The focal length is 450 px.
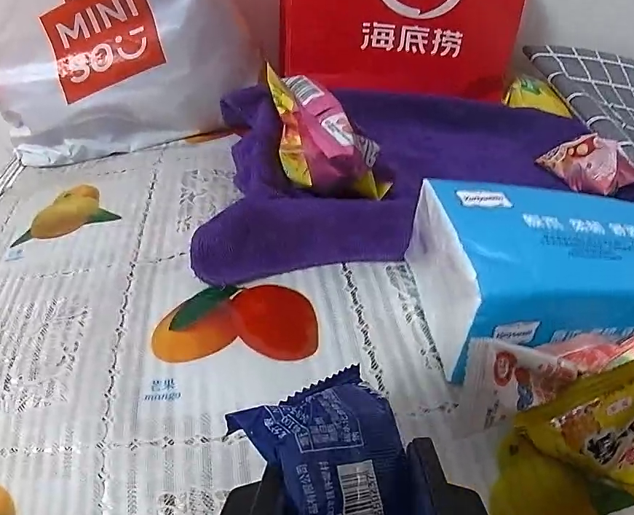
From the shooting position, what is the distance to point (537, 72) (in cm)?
46.6

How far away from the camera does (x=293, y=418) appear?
99 mm

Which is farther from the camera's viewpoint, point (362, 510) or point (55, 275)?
point (55, 275)

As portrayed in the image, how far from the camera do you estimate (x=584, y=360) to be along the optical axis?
0.546 ft

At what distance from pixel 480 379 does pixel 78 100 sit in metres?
0.36

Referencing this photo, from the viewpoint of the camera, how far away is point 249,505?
0.259 ft

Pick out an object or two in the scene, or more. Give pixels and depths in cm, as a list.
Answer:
- blue packet (338, 479): 8.9 cm

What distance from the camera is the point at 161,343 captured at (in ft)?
0.68

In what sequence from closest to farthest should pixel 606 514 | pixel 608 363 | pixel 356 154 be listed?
pixel 606 514 → pixel 608 363 → pixel 356 154

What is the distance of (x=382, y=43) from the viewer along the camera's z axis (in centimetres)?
38.1

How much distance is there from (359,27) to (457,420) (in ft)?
1.12

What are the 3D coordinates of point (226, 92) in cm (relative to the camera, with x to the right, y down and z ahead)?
(-8.2, -14.9, 37.6)

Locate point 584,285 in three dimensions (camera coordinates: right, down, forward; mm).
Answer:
(113, 8, 166)

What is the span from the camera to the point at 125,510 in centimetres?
14.0

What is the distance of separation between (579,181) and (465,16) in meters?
0.19

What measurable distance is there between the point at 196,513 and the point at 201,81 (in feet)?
1.07

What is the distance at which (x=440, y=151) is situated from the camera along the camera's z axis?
14.82 inches

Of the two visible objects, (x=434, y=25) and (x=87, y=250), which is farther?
(x=434, y=25)
